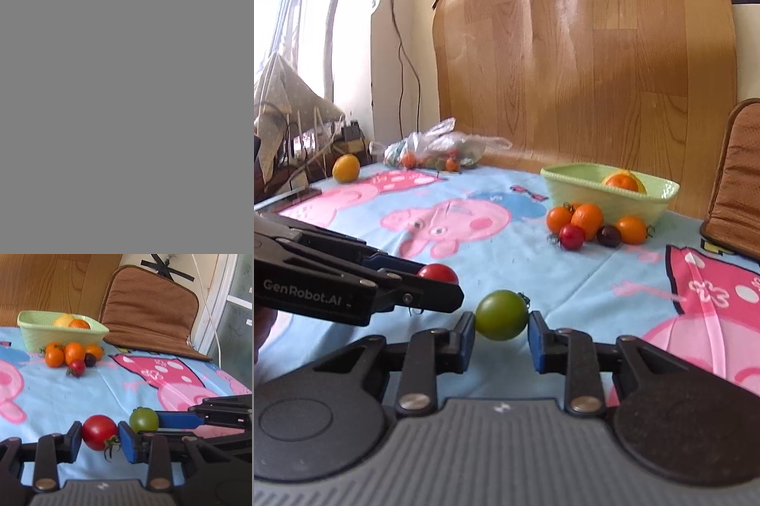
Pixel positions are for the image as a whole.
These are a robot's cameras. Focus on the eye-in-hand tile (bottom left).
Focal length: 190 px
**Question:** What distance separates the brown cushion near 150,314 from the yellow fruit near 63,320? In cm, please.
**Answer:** 34.5 cm

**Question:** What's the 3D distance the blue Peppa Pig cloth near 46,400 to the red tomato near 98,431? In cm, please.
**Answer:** 10.8 cm

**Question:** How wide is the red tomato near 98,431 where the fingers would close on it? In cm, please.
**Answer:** 2.7 cm

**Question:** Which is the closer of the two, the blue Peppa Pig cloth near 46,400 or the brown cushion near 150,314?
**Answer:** the blue Peppa Pig cloth

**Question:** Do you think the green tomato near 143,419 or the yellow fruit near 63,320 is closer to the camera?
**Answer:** the green tomato

